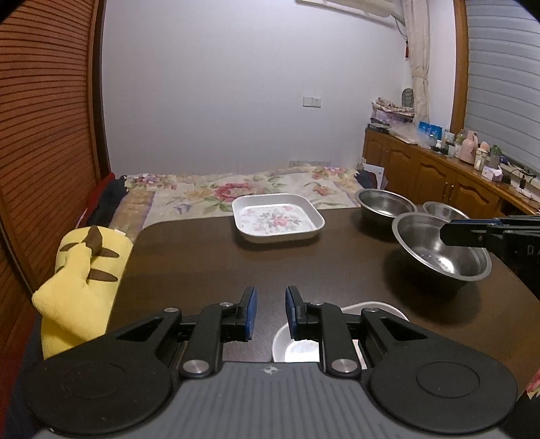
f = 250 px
please estimate depth for the surface at (460, 152)
Reply in plain English. The distance between the camera and the surface at (460, 152) comes out to 136.2 cm.
At what distance from the camera does the surface at (175, 118) appear? Reply in plain English. Seen from the camera, the surface at (175, 118) lies at a depth of 181.2 cm.
If you stretched a string from the surface at (65, 245) straight to the surface at (175, 118), how long would it be? Reply in plain English. The surface at (65, 245) and the surface at (175, 118) sit about 173.3 cm from each other.
Camera distance of the surface at (471, 212)? Reply in plain English. Looking through the camera, the surface at (471, 212) is about 113.7 cm away.
